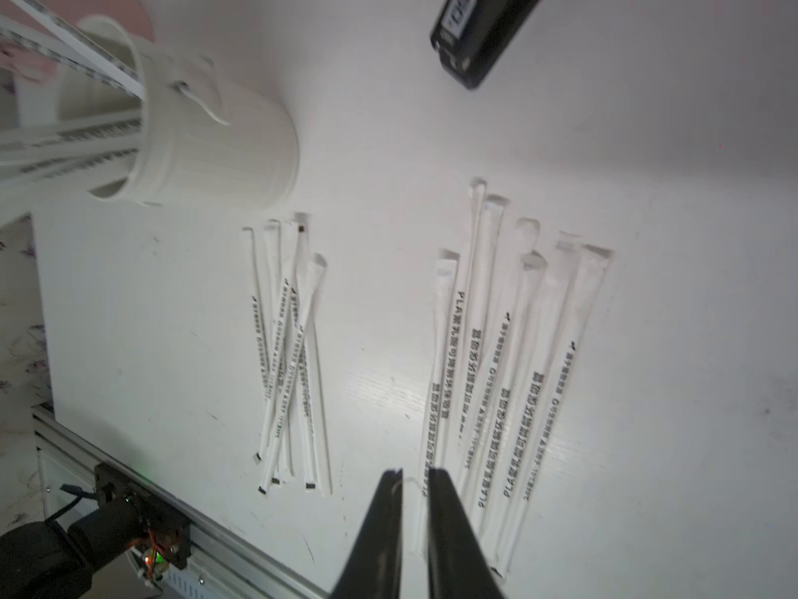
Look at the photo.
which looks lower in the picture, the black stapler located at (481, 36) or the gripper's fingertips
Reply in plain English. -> In the picture, the gripper's fingertips appear lower than the black stapler located at (481, 36).
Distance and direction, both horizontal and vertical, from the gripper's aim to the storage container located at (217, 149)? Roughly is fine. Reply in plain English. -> Before approaching the storage container located at (217, 149), the arm must first move 13cm left and 7cm up.
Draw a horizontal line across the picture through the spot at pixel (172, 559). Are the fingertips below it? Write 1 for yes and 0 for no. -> 0.
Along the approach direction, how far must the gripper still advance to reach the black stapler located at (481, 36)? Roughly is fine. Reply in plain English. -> Projected onto the approach axis, the distance from the fingertips to the black stapler located at (481, 36) comes to 17cm.
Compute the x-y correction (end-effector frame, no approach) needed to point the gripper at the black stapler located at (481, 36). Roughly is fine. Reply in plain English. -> Aligning the claw with the black stapler located at (481, 36) in the tool frame takes 4cm right and 13cm up.
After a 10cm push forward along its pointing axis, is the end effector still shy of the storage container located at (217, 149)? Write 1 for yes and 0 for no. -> 1
